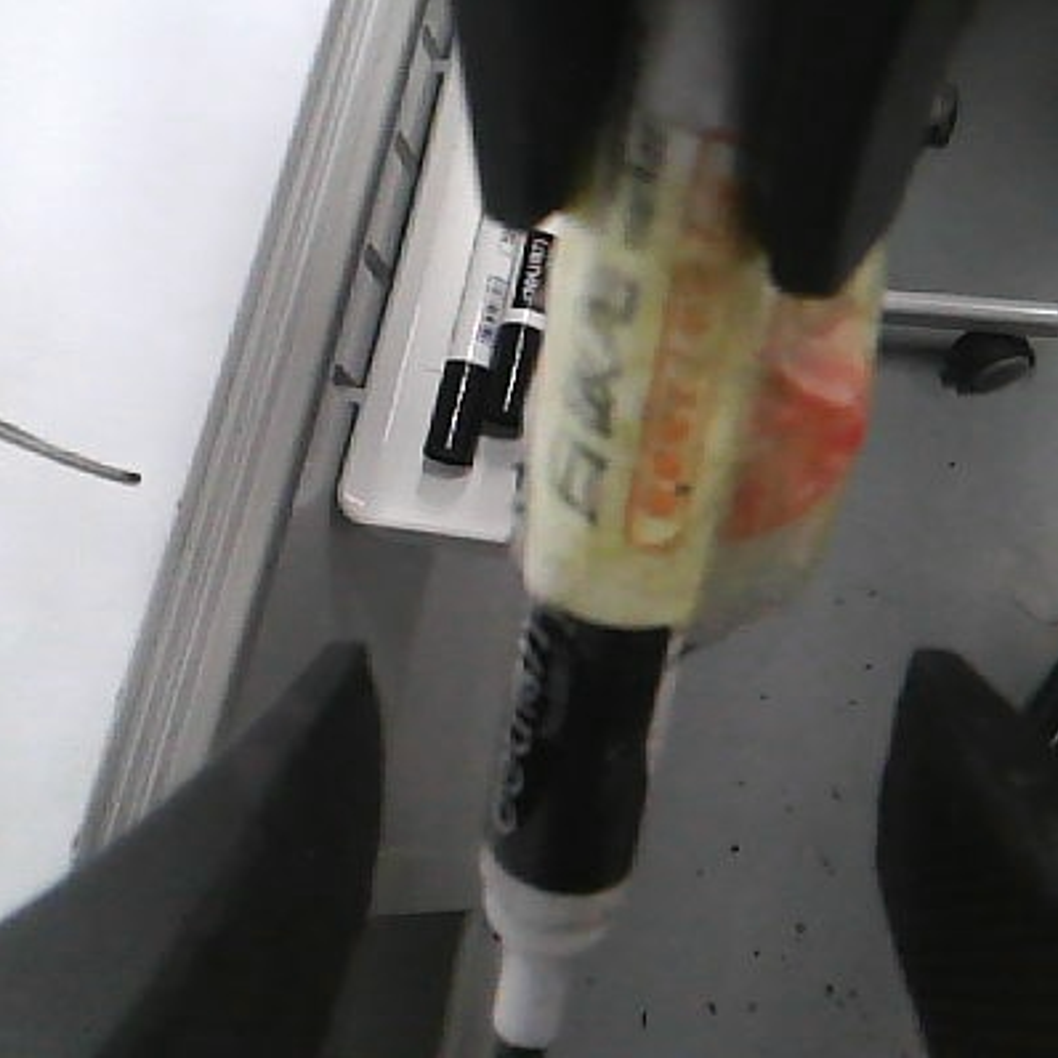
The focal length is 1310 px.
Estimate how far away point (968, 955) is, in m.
0.091
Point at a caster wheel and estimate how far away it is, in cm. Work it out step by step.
Position in the image: (984, 352)
Opposite edges: (945, 362), (1035, 362)
Size in the image = 1035 - 945 = 90 px
Actual size ≈ 7.3 cm
Depth = focal length · actual size / size in the image = 1310 · 7.3 / 90 = 106.3 cm
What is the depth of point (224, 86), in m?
0.260
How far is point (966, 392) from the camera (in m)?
1.114
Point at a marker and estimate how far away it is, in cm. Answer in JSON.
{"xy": [583, 769], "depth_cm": 11.1}
